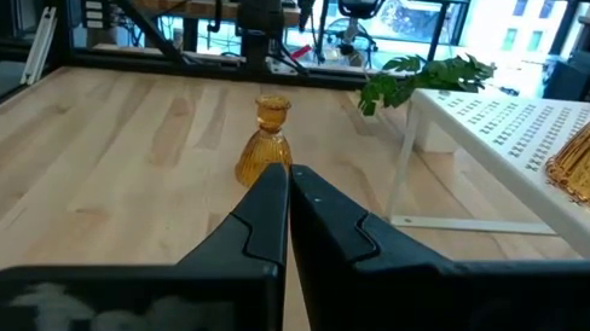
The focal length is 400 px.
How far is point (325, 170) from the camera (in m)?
0.48
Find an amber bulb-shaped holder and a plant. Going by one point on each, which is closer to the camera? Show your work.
Amber bulb-shaped holder: pixel (266, 150), depth ≈ 42.7 cm
Plant: pixel (457, 73), depth ≈ 49.0 cm
Compare the depths: 42.7 < 49.0
Closer to the camera: amber bulb-shaped holder
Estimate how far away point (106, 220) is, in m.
0.35
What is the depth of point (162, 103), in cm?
62.6
